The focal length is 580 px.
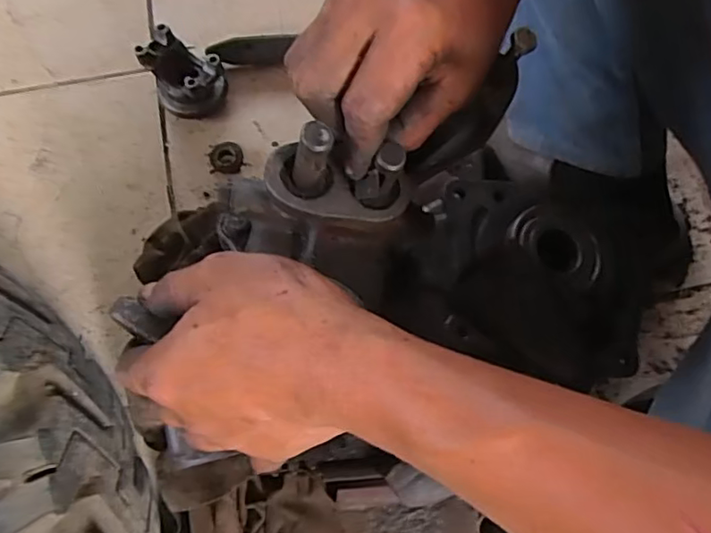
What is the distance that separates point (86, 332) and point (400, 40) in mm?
505

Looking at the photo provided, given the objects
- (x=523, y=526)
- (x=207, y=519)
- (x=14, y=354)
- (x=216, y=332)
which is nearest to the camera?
(x=523, y=526)

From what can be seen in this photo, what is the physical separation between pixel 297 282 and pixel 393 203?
0.332 ft

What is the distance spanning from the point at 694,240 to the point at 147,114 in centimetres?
65.1

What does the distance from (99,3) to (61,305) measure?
396 mm

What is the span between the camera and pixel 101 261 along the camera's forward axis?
0.647m

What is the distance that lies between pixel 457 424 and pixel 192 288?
0.132 m

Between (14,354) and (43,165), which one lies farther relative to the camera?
(43,165)

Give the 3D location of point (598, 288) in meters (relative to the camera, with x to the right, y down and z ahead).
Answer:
(0.186, 0.017, 0.436)

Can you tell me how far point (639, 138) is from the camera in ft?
1.594

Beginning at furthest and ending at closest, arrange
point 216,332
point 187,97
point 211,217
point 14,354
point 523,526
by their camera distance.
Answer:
point 187,97 → point 211,217 → point 14,354 → point 216,332 → point 523,526

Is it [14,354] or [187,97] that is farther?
[187,97]

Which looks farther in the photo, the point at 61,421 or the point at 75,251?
the point at 75,251

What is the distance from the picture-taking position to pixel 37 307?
503 mm

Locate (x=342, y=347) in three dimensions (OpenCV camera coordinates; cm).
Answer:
(-0.5, 3.1, 22.2)

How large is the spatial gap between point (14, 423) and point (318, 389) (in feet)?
0.975

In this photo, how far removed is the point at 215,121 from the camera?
2.257 feet

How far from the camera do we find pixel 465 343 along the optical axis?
1.395 feet

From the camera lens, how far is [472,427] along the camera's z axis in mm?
193

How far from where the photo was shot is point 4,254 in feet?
2.143

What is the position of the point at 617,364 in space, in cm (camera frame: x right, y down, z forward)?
(20.1, 7.5, 43.7)

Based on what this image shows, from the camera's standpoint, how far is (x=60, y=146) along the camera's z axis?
697mm

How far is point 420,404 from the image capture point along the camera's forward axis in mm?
203
